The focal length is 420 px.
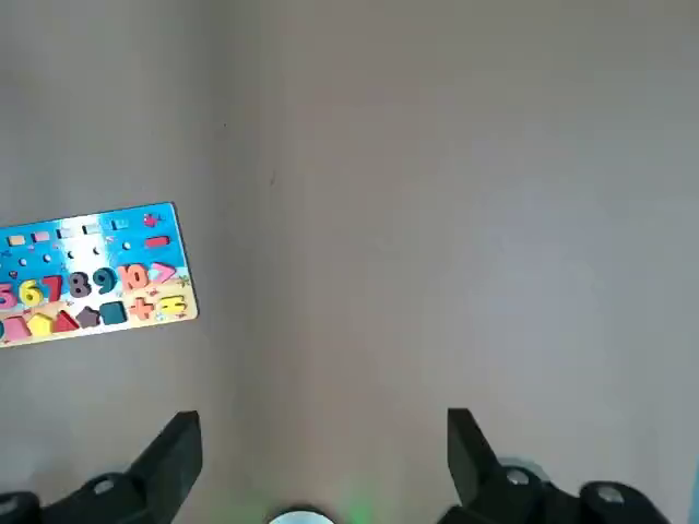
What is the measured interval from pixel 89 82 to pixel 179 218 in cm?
21.8

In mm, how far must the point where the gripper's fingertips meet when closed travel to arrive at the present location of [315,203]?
485

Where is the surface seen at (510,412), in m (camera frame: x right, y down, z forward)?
(0.261, 0.242, 0.687)

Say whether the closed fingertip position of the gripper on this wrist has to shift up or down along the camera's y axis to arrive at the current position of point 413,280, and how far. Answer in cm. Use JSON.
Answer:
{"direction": "up", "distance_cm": 3.0}

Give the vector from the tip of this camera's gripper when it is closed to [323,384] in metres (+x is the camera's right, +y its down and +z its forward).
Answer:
(-0.034, 0.137, 0.515)

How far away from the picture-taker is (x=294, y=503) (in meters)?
0.711

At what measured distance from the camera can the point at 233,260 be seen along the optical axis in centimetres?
63.0

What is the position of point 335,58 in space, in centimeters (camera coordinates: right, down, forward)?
(-2.1, -28.3, 58.0)

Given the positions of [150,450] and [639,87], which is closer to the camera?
[150,450]

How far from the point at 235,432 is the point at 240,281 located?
25.4 centimetres

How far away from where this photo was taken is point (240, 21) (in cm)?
56.8

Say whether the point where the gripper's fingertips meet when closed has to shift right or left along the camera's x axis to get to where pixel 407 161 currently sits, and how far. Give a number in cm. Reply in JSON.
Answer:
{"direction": "right", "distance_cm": 9.1}

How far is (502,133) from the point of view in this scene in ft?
1.981

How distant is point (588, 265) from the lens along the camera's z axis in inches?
25.31

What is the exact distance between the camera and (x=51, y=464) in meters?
0.685

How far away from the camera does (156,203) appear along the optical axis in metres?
0.611

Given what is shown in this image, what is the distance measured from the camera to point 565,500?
95mm

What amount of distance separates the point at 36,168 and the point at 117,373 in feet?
1.066

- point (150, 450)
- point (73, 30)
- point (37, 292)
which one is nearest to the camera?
point (150, 450)

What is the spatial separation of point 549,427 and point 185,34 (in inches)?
32.00

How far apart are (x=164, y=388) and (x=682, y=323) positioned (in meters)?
0.825

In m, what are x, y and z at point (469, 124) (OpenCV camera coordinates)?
(0.168, -0.198, 0.601)

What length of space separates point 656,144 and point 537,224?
20.3 centimetres

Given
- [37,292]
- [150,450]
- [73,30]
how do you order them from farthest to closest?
[37,292] > [73,30] > [150,450]

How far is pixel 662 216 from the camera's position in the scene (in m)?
0.631

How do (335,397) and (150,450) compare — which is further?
(335,397)

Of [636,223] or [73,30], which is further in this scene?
[636,223]
